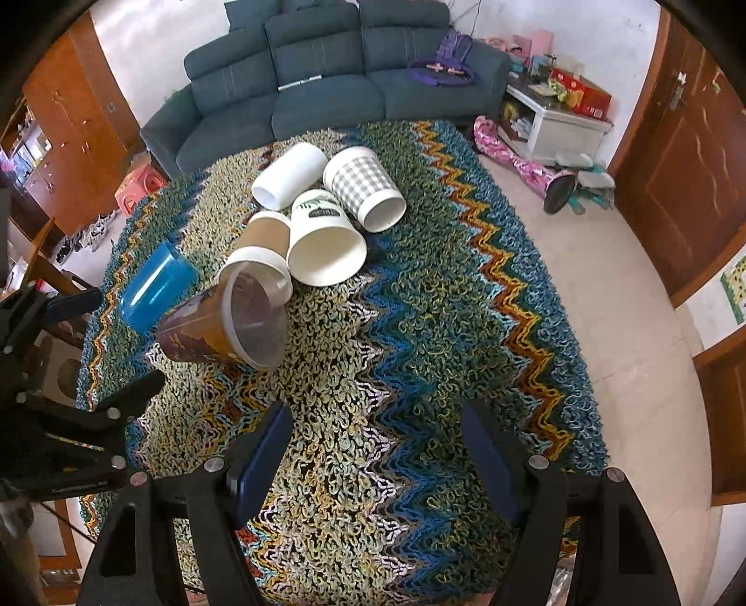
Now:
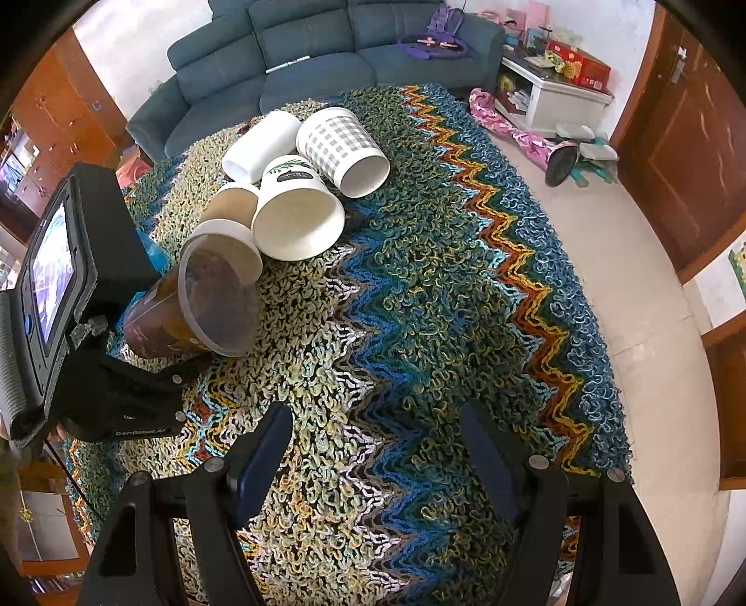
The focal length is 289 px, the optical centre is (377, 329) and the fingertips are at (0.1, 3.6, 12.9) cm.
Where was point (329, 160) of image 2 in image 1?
[355, 197]
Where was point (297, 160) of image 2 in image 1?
[324, 196]
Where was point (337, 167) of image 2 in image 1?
[361, 205]
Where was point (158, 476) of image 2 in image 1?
[182, 472]
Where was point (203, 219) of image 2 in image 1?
[239, 244]
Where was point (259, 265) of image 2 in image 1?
[289, 289]
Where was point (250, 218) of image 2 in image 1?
[284, 248]
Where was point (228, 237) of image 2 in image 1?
[264, 264]
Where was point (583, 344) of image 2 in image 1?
[565, 364]
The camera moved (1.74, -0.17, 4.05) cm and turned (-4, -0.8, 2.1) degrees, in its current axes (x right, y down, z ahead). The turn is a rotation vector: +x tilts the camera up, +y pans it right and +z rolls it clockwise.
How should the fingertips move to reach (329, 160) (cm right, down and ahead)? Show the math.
In image 1: (355, 197)
Lens distortion: too large to triangulate
Depth by eye ≈ 21.7 cm
Right of the camera ≈ -4.2 cm
Down from the camera ≈ -14.7 cm
From the fingertips = (right, down, depth) - fingertips = (-4.2, -14.7, 21.7) - (0.1, 3.6, 12.9) = (-4.3, -18.3, 8.8) cm
Between the fingers? no
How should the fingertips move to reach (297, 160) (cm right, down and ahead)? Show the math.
In image 1: (324, 196)
Lens distortion: too large to triangulate
Depth by eye ≈ 21.5 cm
Right of the camera ≈ -7.1 cm
Down from the camera ≈ -14.9 cm
From the fingertips = (right, down, depth) - fingertips = (-7.1, -14.9, 21.5) - (0.1, 3.6, 12.9) = (-7.2, -18.5, 8.6) cm
Between the fingers? no
